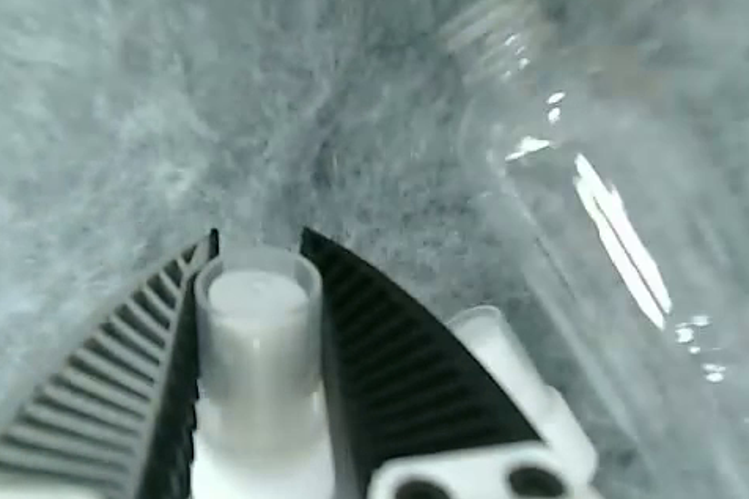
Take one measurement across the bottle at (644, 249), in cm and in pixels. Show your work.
Physical size: about 4.9 cm
Edges: (547, 313), (729, 194)
Apparent size = sqrt((729 - 547)^2 + (313 - 194)^2) = 217 px
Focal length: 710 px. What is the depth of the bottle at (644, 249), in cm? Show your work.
Depth = focal length * physical size / apparent size = 710 * 4.9 / 217 = 16.0 cm
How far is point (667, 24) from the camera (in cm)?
15.6
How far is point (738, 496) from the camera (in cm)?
17.4
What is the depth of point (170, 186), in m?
0.163
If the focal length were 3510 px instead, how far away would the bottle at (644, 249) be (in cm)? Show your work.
Depth = focal length * physical size / apparent size = 3510 * 4.9 / 217 = 79.3 cm
